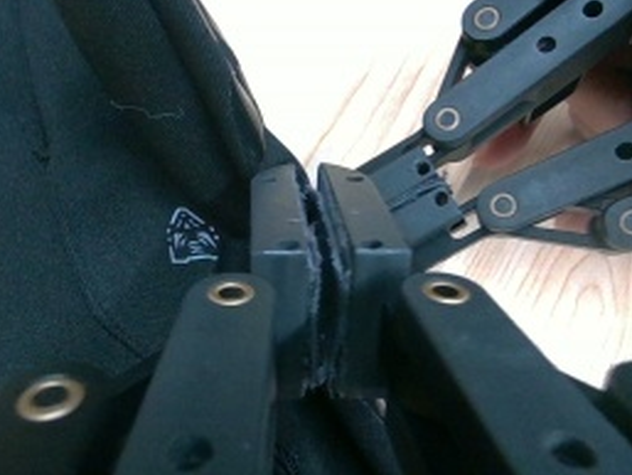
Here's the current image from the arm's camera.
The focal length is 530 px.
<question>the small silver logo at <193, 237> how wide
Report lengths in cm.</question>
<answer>I'd put it at 1.3 centimeters.</answer>
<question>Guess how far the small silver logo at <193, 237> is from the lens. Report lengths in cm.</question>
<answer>I'd estimate 14.1 centimeters.</answer>
